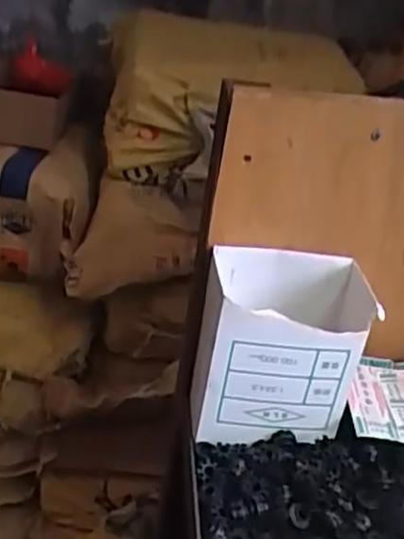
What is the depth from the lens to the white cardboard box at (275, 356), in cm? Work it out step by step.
Edge pixels: (299, 251), (299, 442)
Physical size across the line of sight ≈ 15.5 cm
Apparent size = 442 - 251 = 191 px
Focal length ≈ 670 px
Depth = focal length × physical size / apparent size = 670 × 15.5 / 191 = 54.4 cm
